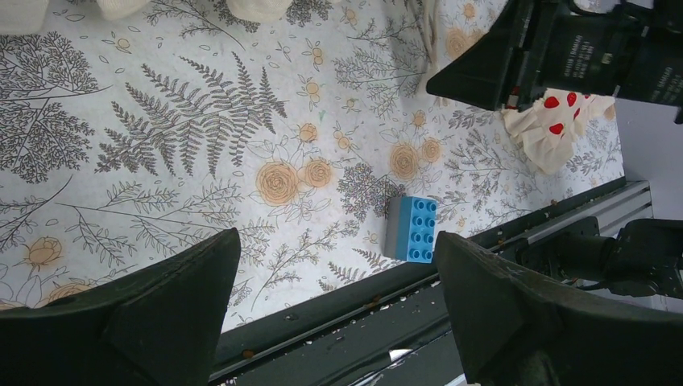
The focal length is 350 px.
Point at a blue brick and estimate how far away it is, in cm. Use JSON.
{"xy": [408, 240], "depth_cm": 33.8}
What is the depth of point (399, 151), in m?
0.381
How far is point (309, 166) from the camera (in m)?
0.330
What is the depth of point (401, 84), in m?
0.385
